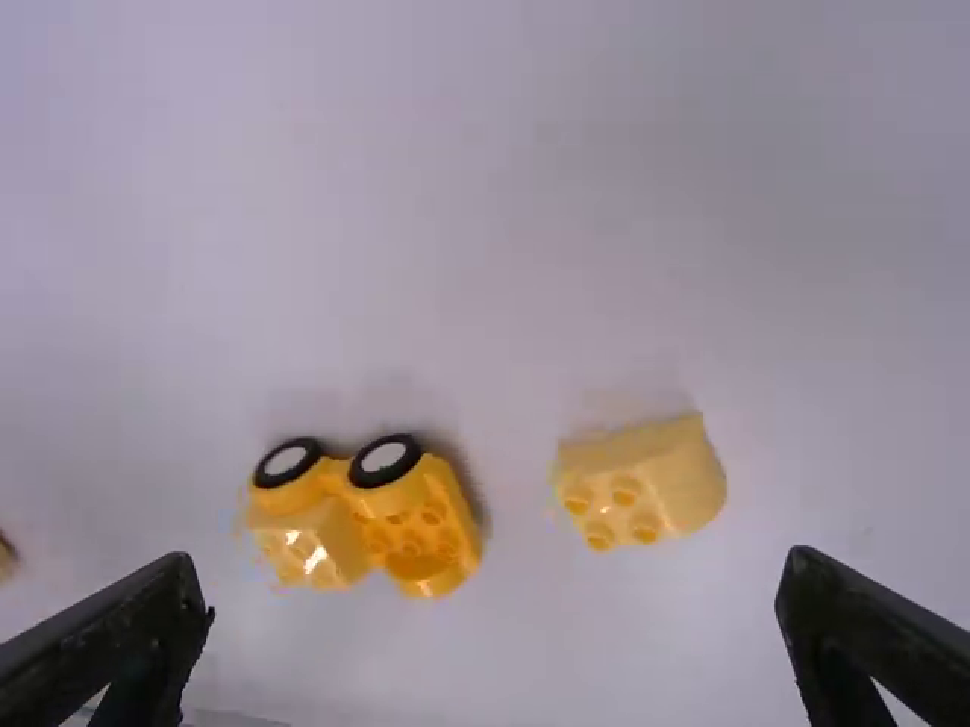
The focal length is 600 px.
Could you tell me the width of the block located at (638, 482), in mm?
52 mm
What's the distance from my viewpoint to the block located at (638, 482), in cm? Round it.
18 cm
